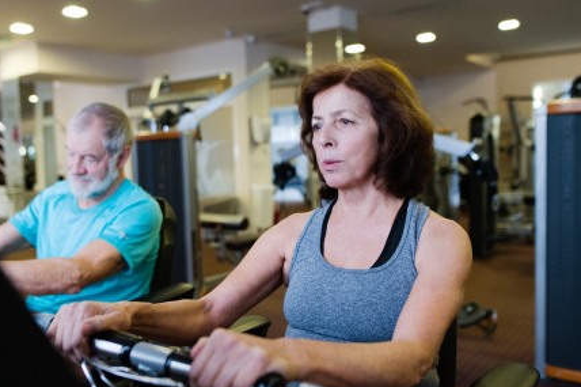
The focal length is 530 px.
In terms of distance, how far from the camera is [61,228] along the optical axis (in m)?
1.77

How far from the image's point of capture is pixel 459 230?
1.19 m

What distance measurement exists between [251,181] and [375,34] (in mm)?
2549

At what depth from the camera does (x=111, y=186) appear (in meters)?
1.77

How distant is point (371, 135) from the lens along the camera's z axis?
129cm

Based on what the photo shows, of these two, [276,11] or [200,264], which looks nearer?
[200,264]

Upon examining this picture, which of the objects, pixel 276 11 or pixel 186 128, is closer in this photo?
pixel 186 128

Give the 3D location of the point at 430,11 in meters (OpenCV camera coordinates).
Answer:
(1.56, -2.04, 6.08)

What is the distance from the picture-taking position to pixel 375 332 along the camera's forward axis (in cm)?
112

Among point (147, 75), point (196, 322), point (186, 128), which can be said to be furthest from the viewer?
point (147, 75)

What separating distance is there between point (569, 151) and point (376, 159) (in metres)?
1.66

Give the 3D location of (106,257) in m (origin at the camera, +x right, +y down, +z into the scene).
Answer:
(-0.55, 0.19, 1.56)

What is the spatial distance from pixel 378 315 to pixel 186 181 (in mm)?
2925

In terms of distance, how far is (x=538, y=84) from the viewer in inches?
394

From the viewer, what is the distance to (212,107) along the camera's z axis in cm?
385

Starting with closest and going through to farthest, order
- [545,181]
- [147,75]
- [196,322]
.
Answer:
[196,322] < [545,181] < [147,75]

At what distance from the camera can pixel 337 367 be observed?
78cm

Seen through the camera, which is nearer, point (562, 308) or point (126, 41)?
point (562, 308)

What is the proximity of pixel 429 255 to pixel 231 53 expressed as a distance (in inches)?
256

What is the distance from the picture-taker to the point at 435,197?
6065 millimetres

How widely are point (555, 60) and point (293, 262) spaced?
10012 mm

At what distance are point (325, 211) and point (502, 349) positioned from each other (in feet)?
7.48

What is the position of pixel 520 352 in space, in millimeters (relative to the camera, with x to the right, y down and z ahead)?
(1296, 899, 3109)
